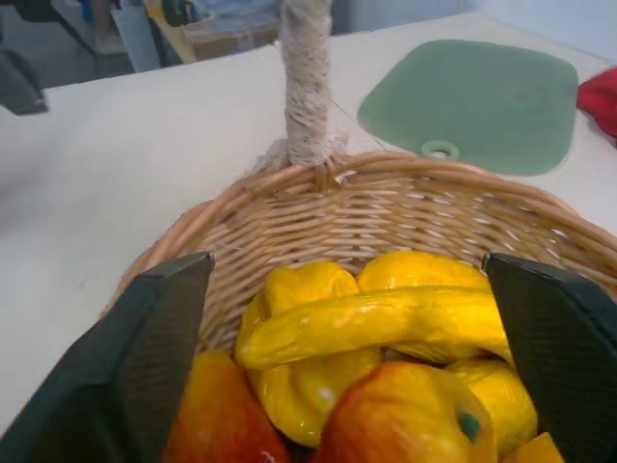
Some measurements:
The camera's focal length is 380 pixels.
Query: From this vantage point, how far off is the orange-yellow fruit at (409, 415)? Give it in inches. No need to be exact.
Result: The orange-yellow fruit at (409, 415) sits about 4in away.
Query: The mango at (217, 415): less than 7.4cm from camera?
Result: No
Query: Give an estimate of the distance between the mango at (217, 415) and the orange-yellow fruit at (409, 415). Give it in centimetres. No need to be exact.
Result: roughly 7cm
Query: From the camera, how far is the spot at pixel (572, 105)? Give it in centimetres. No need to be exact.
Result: Its depth is about 45cm.
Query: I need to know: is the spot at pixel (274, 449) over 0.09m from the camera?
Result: Yes
